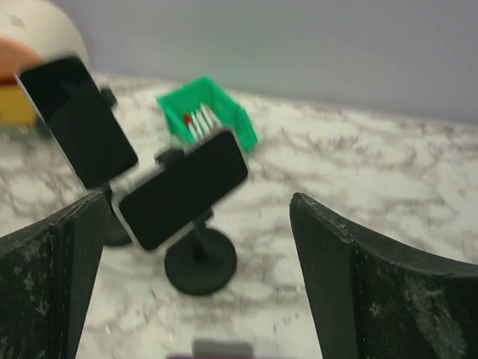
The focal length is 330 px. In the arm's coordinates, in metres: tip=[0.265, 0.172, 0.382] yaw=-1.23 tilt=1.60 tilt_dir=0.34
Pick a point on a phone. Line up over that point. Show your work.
Phone: pixel (59, 87)
Where the gripper would land: (230, 342)
Gap right in the picture ≈ -0.158 m
Gap up in the picture ≈ 0.200 m
Picture right, in the arm's axes = (cos(yaw), sin(yaw)) = (cos(-1.23), sin(-1.23)) = (0.334, -0.942)
Picture up, in the arm's axes = (-sin(yaw), cos(yaw)) = (0.942, 0.334)
Move = gap right × picture right + gap up × picture up = -0.158 × (0.334, -0.942) + 0.200 × (0.942, 0.334) = (0.136, 0.216) m
New position = tip + move = (0.265, 0.172) + (0.136, 0.216) = (0.401, 0.388) m
Distance to move = √(0.136² + 0.216²) = 0.255 m
Already lined up (within 0.02 m)? 0.255 ≥ 0.02, so no
